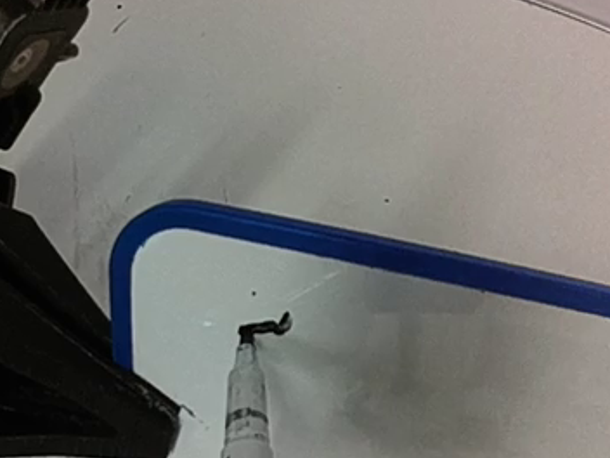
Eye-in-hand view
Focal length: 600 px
The white marker seen at (x=245, y=436) or point (x=189, y=387), farther from camera? Answer in a sentence. Answer: Between the white marker seen at (x=245, y=436) and point (x=189, y=387), the greater distance from the camera belongs to point (x=189, y=387).
how far away is point (x=75, y=306) from the camera in this shot
Answer in a sentence. Answer: Point (x=75, y=306) has a depth from the camera of 155 mm.
camera to point (x=110, y=346) distance pls
Answer in a sentence. Answer: Relative to the camera, point (x=110, y=346) sits at a depth of 154 mm.
What distance is point (x=603, y=191) from the camera at? Answer in a sentence. Answer: Judging by eye, point (x=603, y=191) is 374 mm from the camera.
